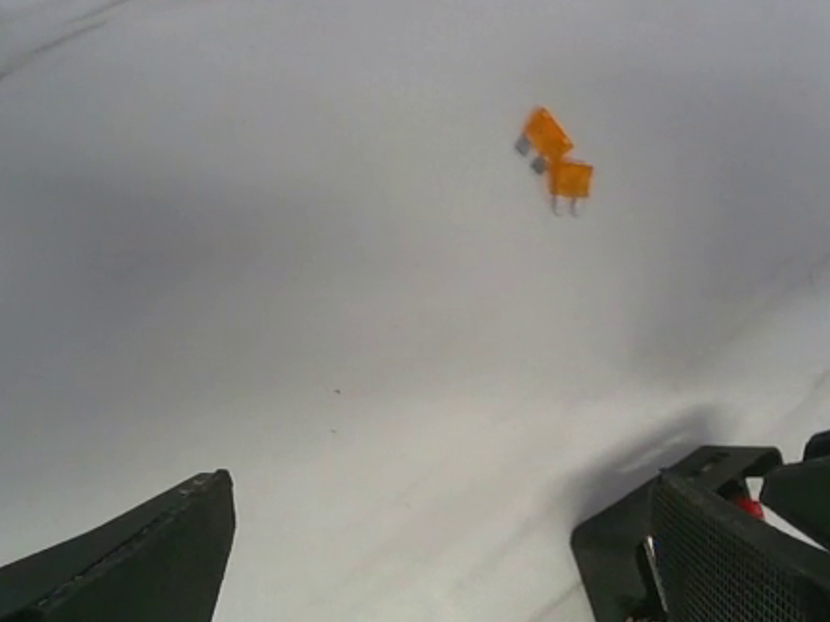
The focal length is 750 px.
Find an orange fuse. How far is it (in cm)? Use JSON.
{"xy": [544, 138], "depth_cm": 27.7}
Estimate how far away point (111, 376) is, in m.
0.202
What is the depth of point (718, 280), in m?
0.326
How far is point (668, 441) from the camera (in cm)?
30.8
